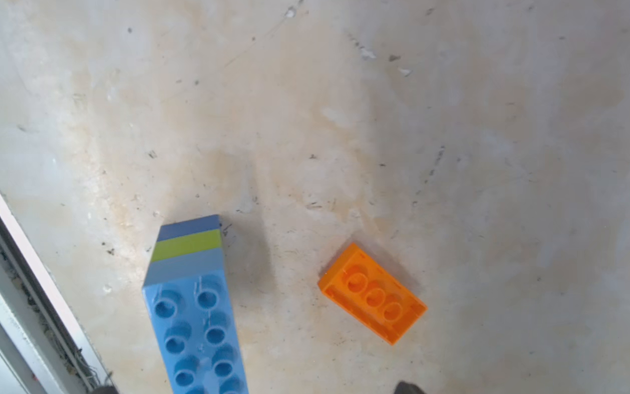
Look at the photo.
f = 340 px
The real-world distance between the spot at <384, 49> and the spot at <415, 195> is approximately 0.079 meters.
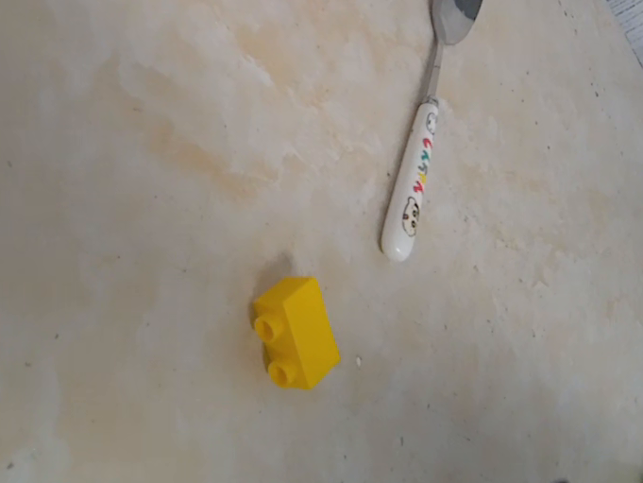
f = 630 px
The real-world distance between the spot at <266, 357> and the spot at <217, 304> is approximately 0.030 meters.
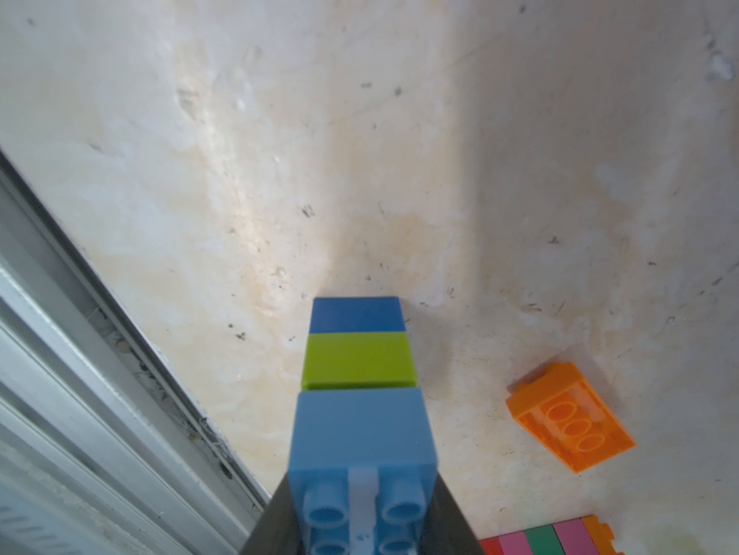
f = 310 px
The real-world distance between the spot at <380, 45> and the spot at <342, 379> is approximately 0.078 meters.
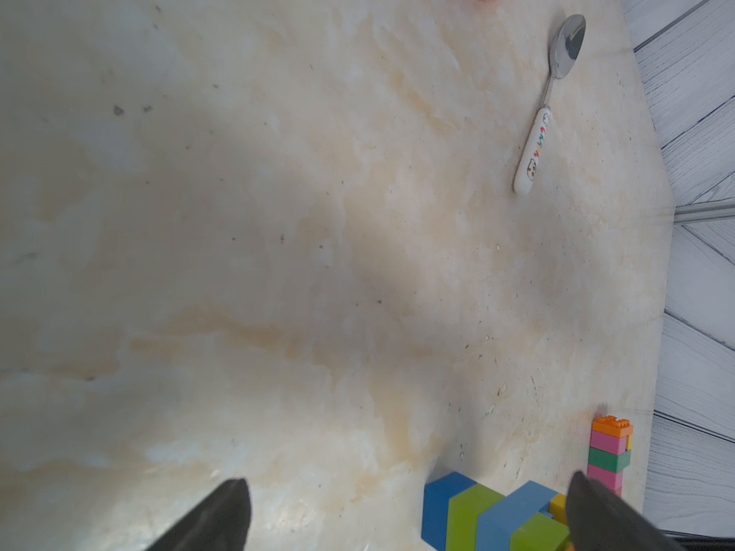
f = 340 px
The real-world distance between the spot at <328, 290> and the spot at <414, 355> is approximately 0.067 meters.
